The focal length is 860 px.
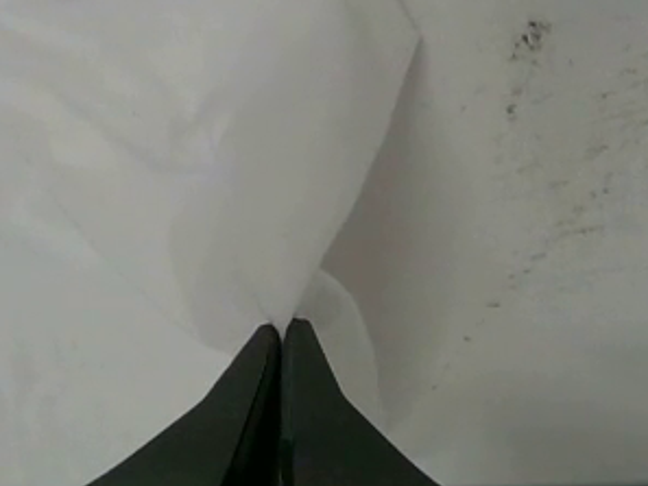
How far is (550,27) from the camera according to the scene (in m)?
0.206

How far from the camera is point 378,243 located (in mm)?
238

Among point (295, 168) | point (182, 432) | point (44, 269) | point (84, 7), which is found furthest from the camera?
point (44, 269)

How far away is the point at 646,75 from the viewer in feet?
0.635

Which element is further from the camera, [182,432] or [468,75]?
[468,75]

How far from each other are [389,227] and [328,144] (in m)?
0.030

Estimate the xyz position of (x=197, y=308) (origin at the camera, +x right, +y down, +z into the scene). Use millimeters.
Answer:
(-41, 21, 276)

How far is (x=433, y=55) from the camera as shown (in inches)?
8.85

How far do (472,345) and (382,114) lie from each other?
66mm

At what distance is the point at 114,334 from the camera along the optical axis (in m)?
0.304

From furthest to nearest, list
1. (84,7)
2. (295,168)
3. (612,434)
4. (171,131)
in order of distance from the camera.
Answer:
1. (84,7)
2. (171,131)
3. (295,168)
4. (612,434)

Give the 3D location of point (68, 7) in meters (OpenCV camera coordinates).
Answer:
(-0.091, -0.084, 0.302)

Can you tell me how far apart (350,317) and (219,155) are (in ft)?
0.212

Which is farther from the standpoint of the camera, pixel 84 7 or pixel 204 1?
pixel 84 7

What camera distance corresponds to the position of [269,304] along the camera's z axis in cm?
25.7

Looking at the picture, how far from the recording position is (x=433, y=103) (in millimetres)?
226

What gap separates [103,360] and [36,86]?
10.4 cm

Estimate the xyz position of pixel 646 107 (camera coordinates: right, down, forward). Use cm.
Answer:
(7.3, -3.1, 19.4)

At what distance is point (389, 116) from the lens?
23.3 cm

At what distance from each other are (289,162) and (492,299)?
0.235ft

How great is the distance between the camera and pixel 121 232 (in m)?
0.292

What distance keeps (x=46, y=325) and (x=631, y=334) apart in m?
0.219

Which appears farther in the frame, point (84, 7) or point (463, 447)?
point (84, 7)
